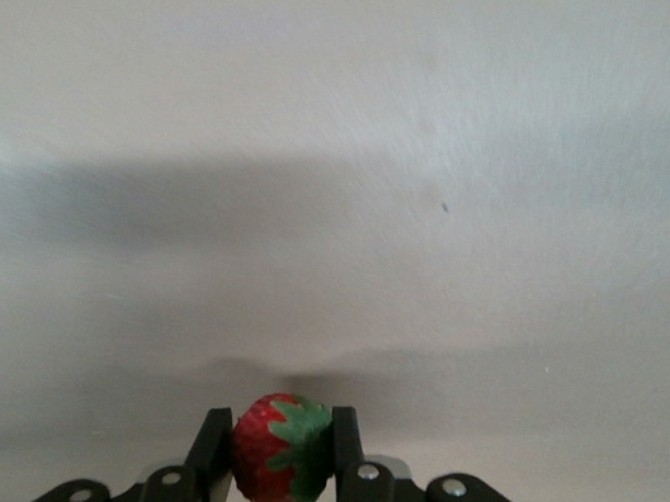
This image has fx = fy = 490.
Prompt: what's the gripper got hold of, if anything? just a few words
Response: a red and green strawberry

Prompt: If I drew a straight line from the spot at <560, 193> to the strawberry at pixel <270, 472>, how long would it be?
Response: Around 5.3 in.

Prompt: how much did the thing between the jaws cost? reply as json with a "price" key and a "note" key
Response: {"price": null, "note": "can't tell the price from the photo"}

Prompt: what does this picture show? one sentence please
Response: a black two-fingered gripper holds a strawberry, possibly a toy one, over a plain, greyish, slightly shiny surface with soft shadows.

